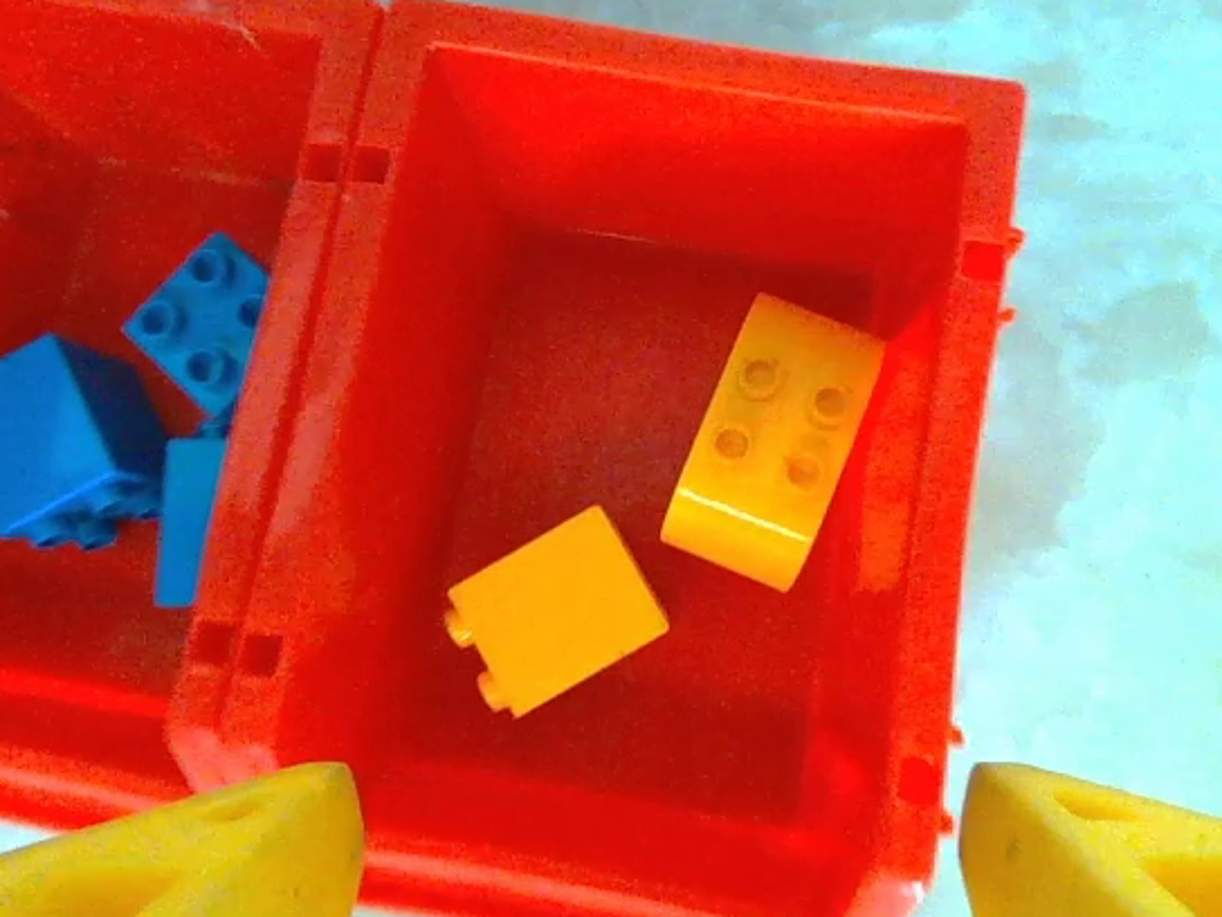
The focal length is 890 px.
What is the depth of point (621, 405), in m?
0.230
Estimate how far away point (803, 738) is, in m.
0.217
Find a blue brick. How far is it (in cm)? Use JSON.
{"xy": [55, 430], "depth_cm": 20.3}
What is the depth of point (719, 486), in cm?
18.7
